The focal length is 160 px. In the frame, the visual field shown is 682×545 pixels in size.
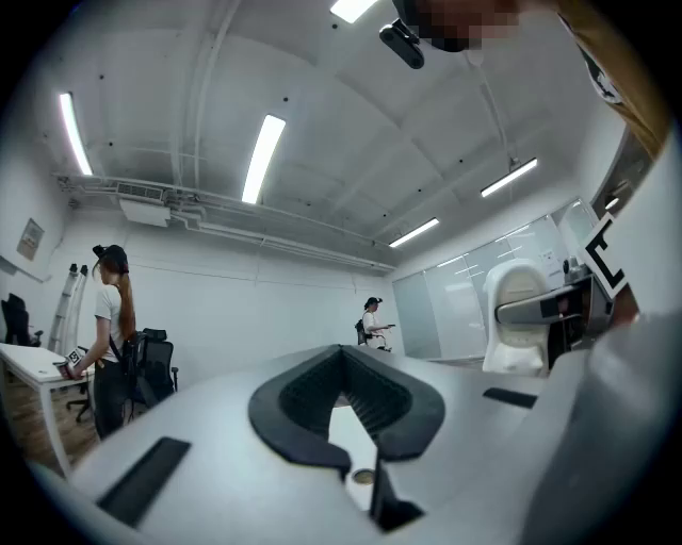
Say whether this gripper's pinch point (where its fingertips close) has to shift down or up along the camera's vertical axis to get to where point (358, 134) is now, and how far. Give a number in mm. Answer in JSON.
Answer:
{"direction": "up", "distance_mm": 2106}

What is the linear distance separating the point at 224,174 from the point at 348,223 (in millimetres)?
2914

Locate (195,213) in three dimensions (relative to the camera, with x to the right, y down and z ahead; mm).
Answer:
(-2172, -875, 1878)

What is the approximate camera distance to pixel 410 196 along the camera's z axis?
10.902 ft

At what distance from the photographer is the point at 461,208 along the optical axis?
3.393 m

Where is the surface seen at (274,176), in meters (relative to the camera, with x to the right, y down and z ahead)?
(-1.118, -1.633, 2.422)

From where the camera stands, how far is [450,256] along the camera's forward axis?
11.686ft

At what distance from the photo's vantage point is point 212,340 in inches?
77.27

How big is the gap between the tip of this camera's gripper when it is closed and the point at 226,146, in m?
2.858

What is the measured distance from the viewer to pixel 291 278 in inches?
125.10

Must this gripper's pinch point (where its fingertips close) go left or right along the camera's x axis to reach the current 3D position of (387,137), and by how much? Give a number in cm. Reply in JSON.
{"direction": "right", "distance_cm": 73.4}

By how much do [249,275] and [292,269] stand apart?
870 millimetres

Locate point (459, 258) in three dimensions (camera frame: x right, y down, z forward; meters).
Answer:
(2.883, -0.317, 3.360)

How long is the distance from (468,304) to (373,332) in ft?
8.011

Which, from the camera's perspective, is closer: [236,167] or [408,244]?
[236,167]

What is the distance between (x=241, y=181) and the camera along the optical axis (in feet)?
7.461

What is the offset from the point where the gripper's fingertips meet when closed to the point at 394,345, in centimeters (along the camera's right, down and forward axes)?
(148.8, 197.2, 393.7)

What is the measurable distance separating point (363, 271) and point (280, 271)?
2.448 m

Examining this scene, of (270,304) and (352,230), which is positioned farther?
(352,230)

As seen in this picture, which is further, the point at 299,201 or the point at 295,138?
the point at 299,201

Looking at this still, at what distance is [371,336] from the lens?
2.447m

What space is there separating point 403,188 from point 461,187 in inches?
57.84

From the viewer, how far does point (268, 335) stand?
2.514m

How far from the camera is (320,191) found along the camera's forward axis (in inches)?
116.15

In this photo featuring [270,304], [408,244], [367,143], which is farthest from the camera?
[408,244]

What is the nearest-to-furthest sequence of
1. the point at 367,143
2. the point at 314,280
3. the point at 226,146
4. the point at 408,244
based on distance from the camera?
the point at 226,146
the point at 367,143
the point at 314,280
the point at 408,244

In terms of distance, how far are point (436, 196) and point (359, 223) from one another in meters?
1.947
